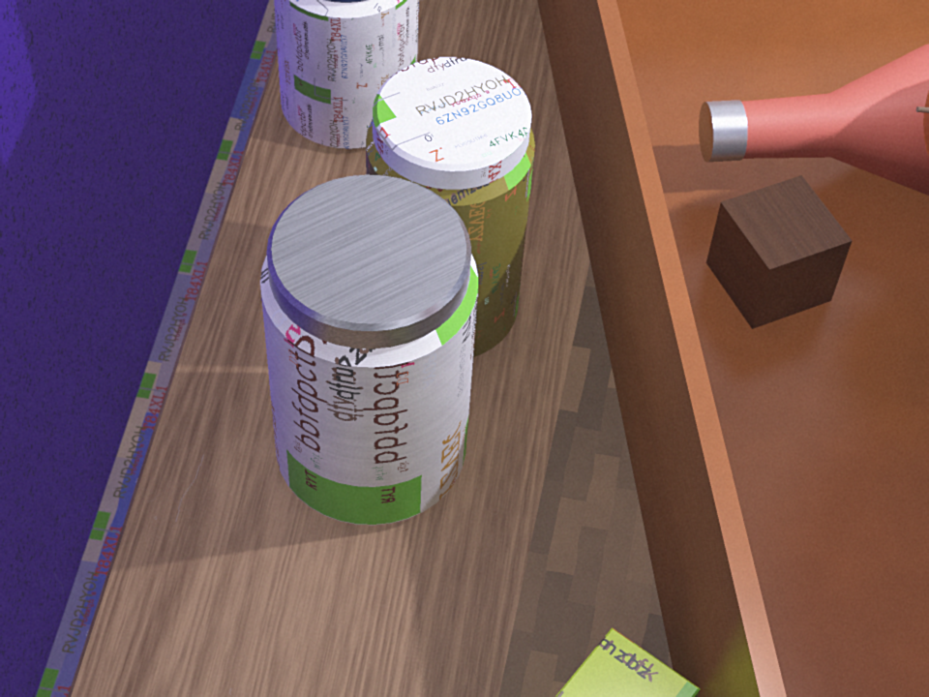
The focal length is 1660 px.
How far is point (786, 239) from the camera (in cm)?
77.8
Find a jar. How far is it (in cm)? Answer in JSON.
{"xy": [370, 347], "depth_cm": 62.8}
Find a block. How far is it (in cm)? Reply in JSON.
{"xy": [777, 251], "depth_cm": 77.4}
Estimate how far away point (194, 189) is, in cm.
166.8
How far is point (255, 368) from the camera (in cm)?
78.1
